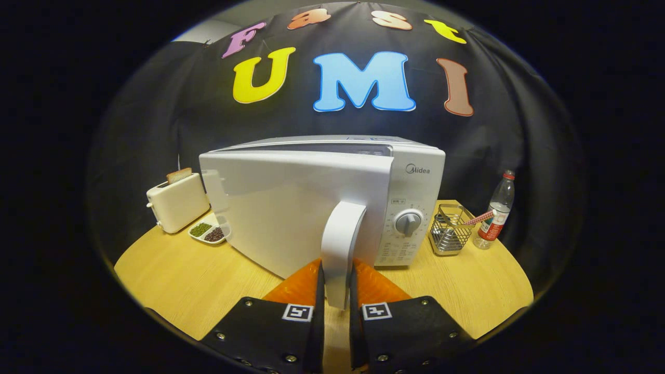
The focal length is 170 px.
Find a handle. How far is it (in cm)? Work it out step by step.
Pixel: (340, 244)
Opposite edges: (320, 251), (353, 257)
Apparent span = sqrt((353 - 320)**2 + (257 - 251)**2) = 34 px
Real span ~ 2.2 cm
Distance = focal length * real span / apparent span = 170 * 2.2 / 34 = 11.0 cm
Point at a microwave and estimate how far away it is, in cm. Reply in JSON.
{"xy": [410, 208], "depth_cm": 20.7}
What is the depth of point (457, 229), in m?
0.284
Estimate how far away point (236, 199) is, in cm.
19.3
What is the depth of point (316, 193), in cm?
12.8
